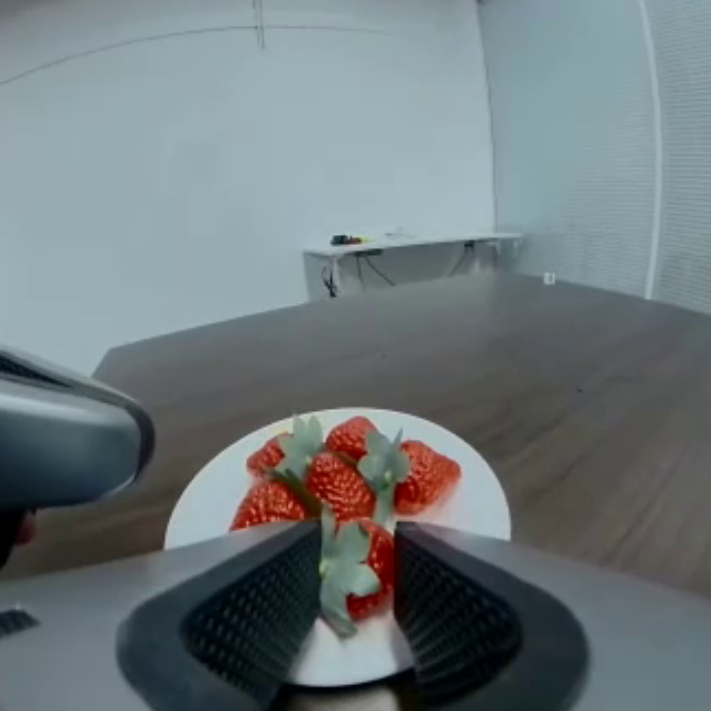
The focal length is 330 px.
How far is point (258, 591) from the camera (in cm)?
7.3
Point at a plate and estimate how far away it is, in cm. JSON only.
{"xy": [331, 659], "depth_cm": 9.6}
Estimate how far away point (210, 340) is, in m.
0.428
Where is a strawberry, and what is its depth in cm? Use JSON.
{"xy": [430, 478], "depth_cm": 13.2}
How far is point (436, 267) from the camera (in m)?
1.957
